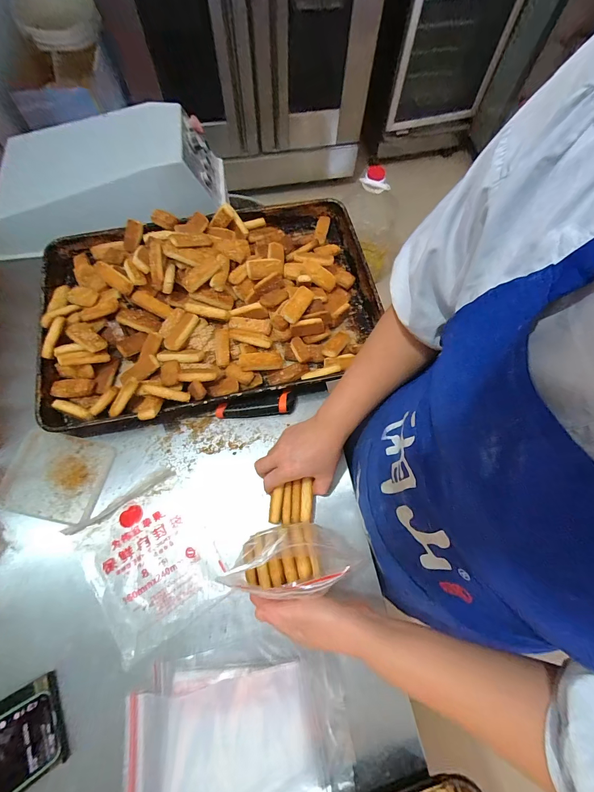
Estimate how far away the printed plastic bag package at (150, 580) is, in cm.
50.3
